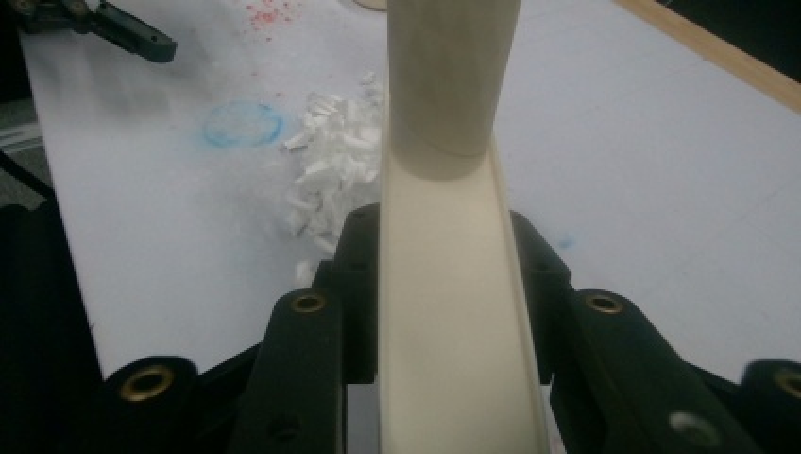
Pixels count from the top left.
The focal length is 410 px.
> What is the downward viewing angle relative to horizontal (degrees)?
55
